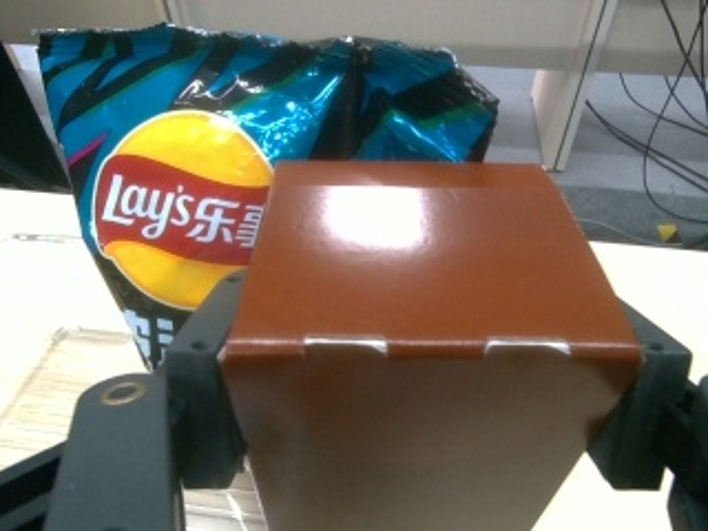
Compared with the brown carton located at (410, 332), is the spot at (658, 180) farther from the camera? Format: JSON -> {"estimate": true}
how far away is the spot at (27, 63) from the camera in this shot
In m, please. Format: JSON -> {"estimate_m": 2.188}
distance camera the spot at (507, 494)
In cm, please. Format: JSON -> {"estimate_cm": 8.8}
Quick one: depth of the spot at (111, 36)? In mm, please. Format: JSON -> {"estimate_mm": 151}
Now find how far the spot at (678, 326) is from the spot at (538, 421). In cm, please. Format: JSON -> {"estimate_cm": 29.2}
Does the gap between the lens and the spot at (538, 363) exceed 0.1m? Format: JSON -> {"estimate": false}
